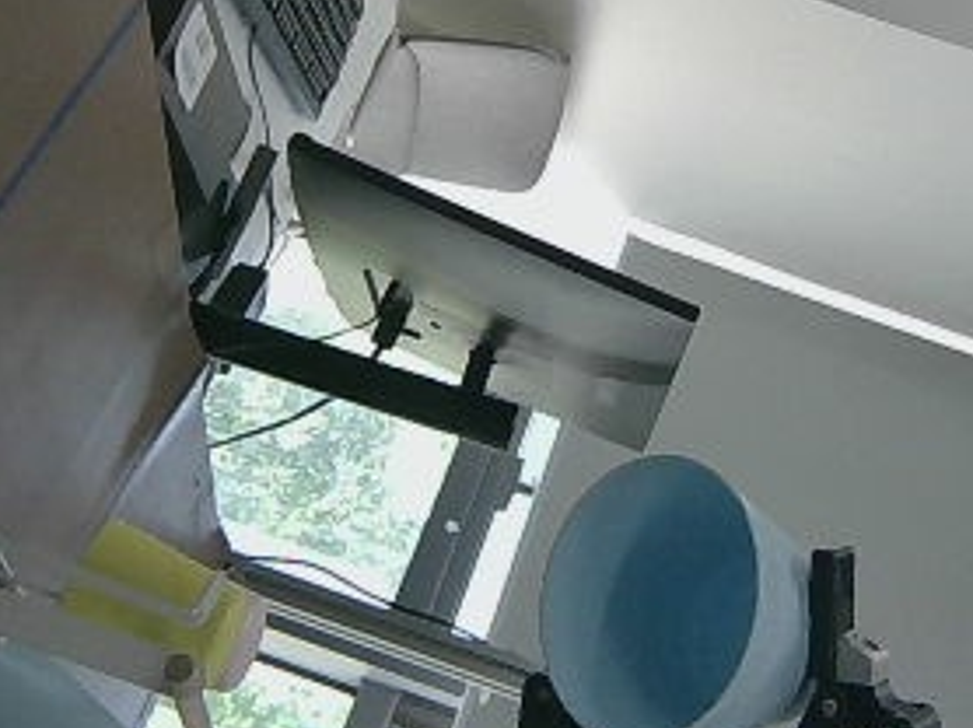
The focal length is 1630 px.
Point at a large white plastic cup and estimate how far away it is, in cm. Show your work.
Position in the image: (673, 607)
Edges: (544, 602), (806, 602)
Size in pixels = 806 - 544 = 262 px
Real size ≈ 8.3 cm
Distance = focal length * real size / size in pixels = 1630 * 8.3 / 262 = 51.6 cm
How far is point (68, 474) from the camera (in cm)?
102.6
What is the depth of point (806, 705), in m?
0.53
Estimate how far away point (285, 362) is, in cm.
136.2
